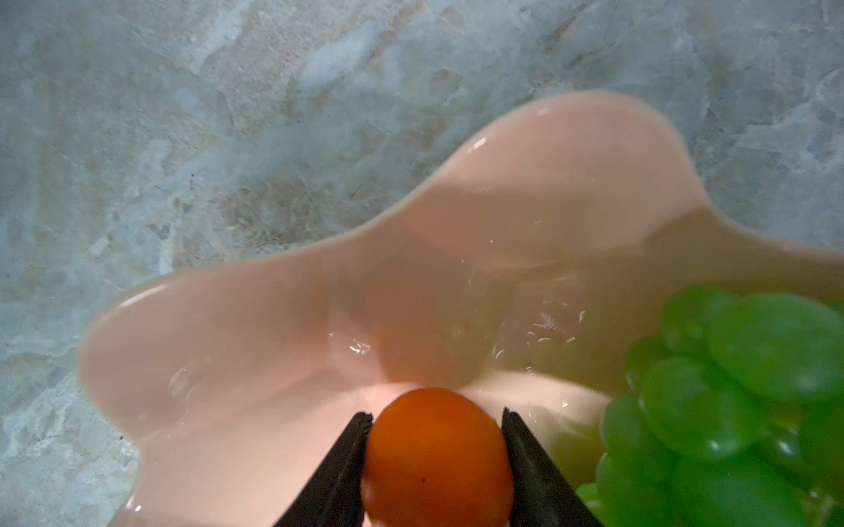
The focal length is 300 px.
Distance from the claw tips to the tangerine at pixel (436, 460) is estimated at 17 millimetres.
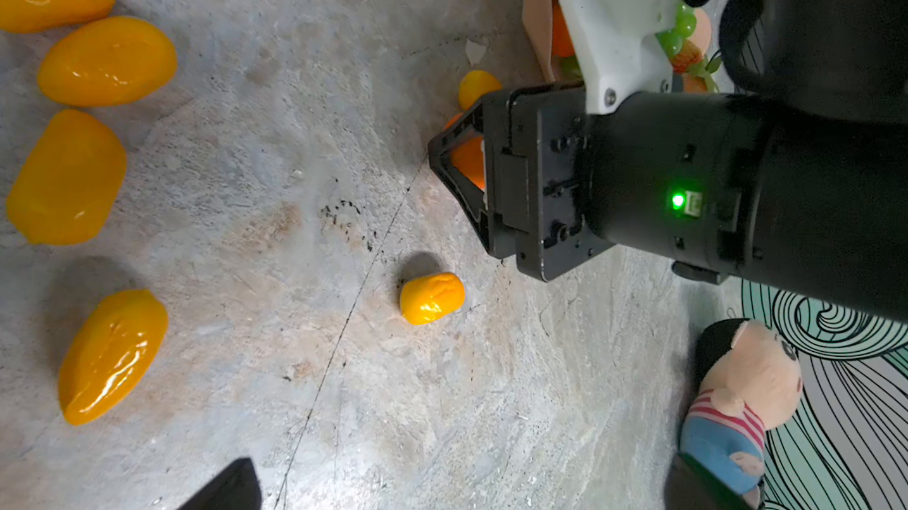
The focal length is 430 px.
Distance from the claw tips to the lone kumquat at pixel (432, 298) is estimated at 125 millimetres.
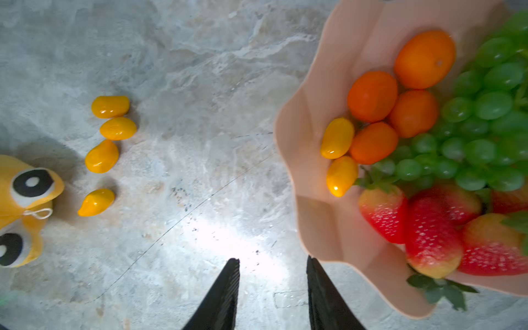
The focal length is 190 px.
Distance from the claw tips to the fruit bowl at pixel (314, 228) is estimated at 78 millimetres.
